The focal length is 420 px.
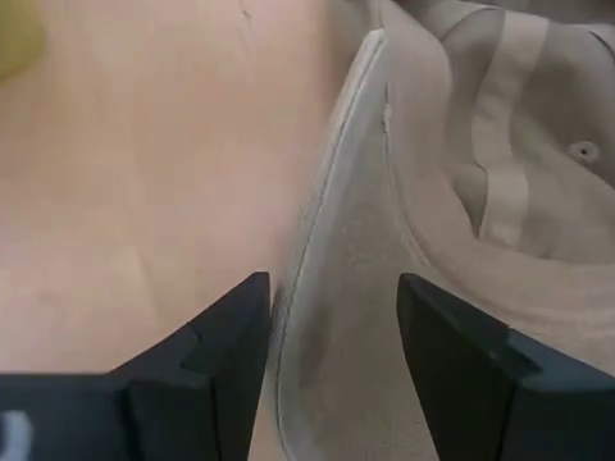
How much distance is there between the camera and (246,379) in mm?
78

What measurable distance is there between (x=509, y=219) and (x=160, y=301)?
0.130 metres

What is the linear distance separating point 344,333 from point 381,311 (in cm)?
1.4

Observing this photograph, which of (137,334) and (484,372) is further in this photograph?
(137,334)

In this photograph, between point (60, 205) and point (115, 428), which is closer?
point (115, 428)

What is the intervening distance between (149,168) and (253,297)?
0.320 feet

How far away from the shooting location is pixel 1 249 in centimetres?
15.0

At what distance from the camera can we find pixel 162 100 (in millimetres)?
168

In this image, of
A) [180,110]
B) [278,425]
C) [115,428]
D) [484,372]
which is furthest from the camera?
[180,110]

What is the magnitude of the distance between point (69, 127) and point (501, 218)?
16.9 cm

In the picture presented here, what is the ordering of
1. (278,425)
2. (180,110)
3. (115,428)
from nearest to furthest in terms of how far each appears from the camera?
(115,428) < (278,425) < (180,110)

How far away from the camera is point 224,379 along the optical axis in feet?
0.209

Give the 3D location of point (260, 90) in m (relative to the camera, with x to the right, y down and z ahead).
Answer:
(-0.020, -0.059, 0.173)

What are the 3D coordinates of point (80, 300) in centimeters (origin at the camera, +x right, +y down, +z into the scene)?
(-8.3, 2.5, 14.9)

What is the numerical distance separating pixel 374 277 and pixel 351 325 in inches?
0.69

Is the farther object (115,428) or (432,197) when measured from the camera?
(432,197)

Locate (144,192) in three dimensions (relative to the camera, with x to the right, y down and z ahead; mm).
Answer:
(-63, -15, 159)

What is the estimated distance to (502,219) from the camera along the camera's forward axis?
0.151 m

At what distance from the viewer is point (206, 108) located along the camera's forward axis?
0.554ft

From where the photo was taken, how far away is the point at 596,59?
149 mm

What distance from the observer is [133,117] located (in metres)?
0.165

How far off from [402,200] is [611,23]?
12.1cm

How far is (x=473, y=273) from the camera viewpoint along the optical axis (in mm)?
146
